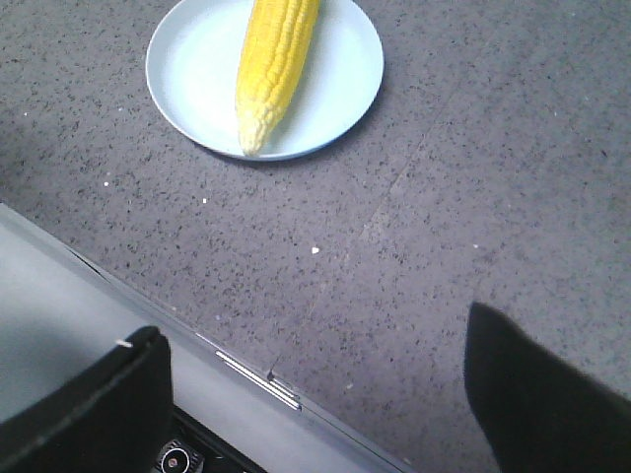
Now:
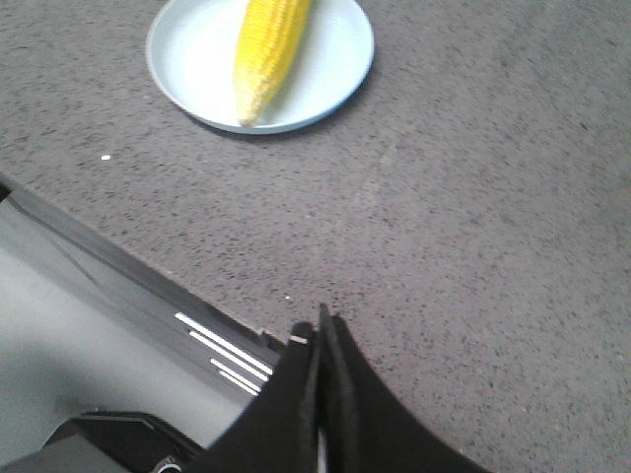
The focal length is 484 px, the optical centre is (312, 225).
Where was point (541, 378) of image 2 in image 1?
hidden
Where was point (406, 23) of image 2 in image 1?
[420, 34]
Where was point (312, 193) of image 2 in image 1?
[319, 225]
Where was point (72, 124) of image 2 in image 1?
[70, 147]
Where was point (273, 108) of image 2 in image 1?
[279, 132]
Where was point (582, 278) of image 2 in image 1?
[596, 320]
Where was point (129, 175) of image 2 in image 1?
[130, 204]
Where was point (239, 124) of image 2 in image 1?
[242, 153]
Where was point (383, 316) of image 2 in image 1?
[392, 359]
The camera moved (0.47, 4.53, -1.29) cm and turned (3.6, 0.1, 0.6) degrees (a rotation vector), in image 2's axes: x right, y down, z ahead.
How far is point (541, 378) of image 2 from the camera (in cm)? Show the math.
In image 1: hidden, so can't triangulate
Depth by eye ≈ 29.9 cm
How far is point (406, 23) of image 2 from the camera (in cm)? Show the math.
In image 1: (420, 34)
Lens distortion: small
Corrected for the turn = (420, 34) rotated by (-3.6, -0.1, -0.6) degrees = (415, 67)
Shift in y = 67 - 23 = 44 px
Pixels from centre = 67 - 225 = -158 px
Depth = (focal length * move down - pixels from centre * move ahead) / shift = (484 * 4.53 - (-158) * (-1.29)) / 44 = (2192.52 - 203.82) / 44 = 1988.7 / 44 = 45.2 cm
